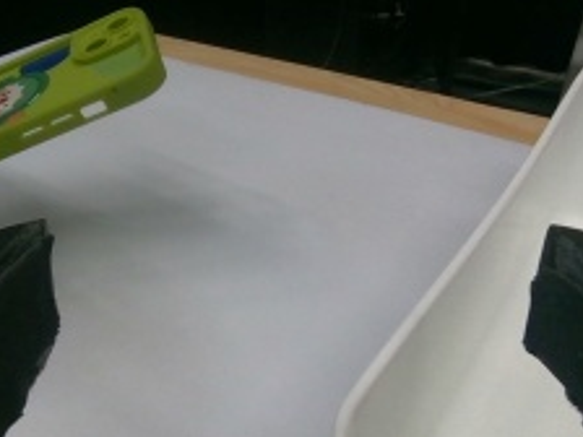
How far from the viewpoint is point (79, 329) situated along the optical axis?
270mm

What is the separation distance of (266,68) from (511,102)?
1.545 metres

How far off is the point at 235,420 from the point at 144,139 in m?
0.265

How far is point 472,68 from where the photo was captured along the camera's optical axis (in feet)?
6.970

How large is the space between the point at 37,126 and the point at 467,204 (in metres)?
0.253

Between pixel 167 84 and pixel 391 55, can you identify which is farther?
pixel 391 55

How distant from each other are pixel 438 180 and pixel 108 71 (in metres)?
0.229

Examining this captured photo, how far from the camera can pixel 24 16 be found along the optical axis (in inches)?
47.78

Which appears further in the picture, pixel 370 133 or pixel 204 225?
pixel 370 133

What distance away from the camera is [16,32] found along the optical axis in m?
1.206

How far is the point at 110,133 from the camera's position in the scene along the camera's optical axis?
1.450ft

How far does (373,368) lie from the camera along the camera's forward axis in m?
0.133

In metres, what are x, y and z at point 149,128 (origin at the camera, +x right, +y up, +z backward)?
(-0.115, 0.073, -0.448)

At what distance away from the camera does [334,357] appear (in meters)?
0.260

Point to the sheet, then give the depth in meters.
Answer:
(295, 339), 0.268 meters

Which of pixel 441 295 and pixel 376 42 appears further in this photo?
pixel 376 42

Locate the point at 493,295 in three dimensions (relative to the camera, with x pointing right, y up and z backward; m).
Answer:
(0.079, -0.030, -0.233)

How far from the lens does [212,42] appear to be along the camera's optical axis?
5.460ft
